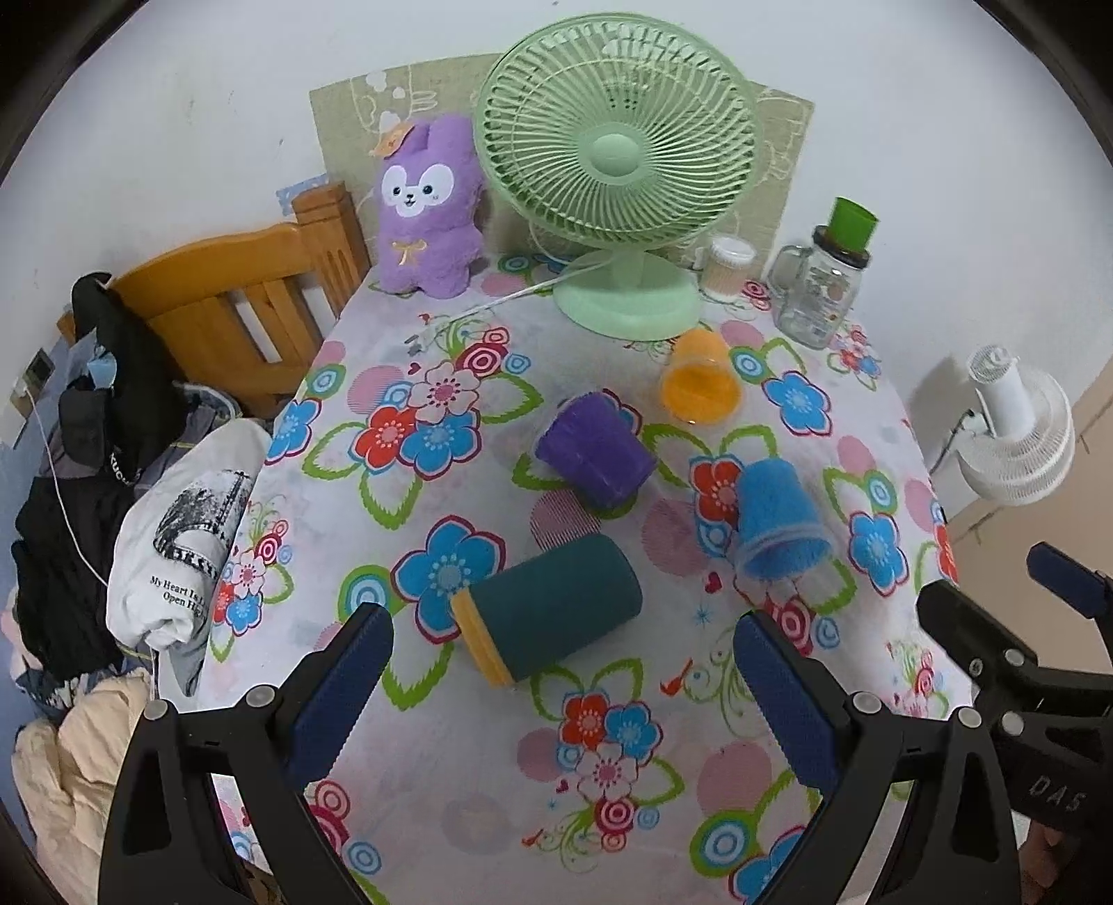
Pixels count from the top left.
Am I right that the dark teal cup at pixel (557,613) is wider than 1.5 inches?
yes
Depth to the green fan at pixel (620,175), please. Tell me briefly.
9.7 inches.
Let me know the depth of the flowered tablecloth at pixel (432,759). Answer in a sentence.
The camera is 9.3 inches from the flowered tablecloth at pixel (432,759).
